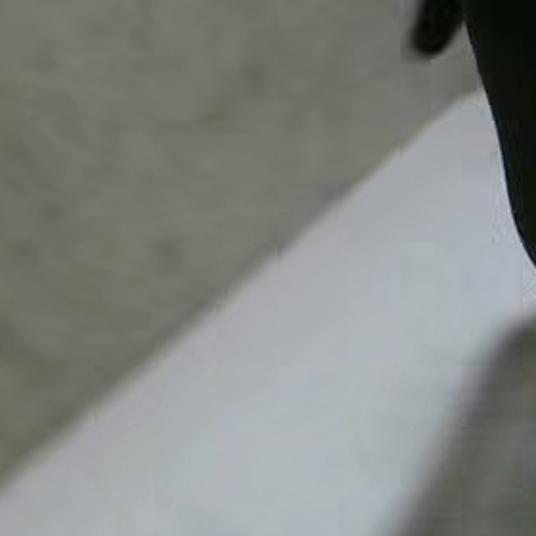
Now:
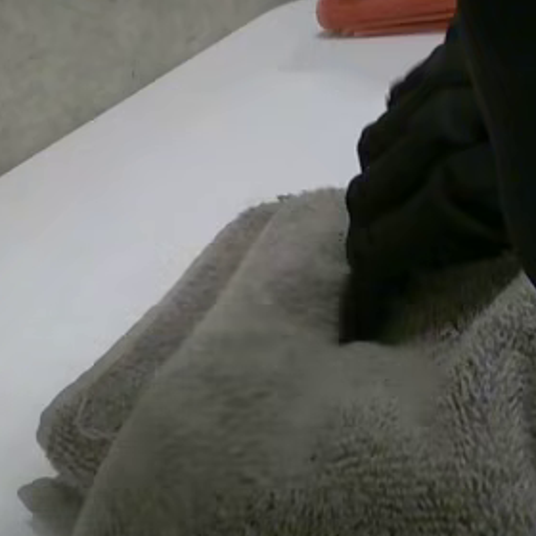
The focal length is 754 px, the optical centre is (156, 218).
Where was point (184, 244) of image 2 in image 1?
[423, 374]
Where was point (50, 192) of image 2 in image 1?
[261, 327]
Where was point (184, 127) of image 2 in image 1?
[390, 243]
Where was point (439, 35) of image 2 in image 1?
out of view
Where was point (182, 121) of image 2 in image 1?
[387, 237]
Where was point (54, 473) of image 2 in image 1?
out of view
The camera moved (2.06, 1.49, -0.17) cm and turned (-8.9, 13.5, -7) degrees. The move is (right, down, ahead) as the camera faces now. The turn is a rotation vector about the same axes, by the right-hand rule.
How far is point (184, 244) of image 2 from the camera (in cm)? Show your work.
Match in image 1: (423, 374)
Lens distortion: small
With the camera's turn undone = (423, 374) rotated by (8.9, -13.5, 7) degrees = (220, 268)
Shift in x = 220 − 184 = 36 px
Pixels from centre = 220 − 156 = 64 px
Depth = (focal length × move right − pixels from centre × move ahead) ÷ shift = (754 × 2.06 − 64 × (-0.17)) ÷ 36 = (1553.24 − (-10.88)) ÷ 36 = 1564.12 ÷ 36 = 43.4 cm
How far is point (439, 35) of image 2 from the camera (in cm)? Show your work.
Match in image 1: out of view, so can't triangulate
Depth by eye ≈ 58.9 cm
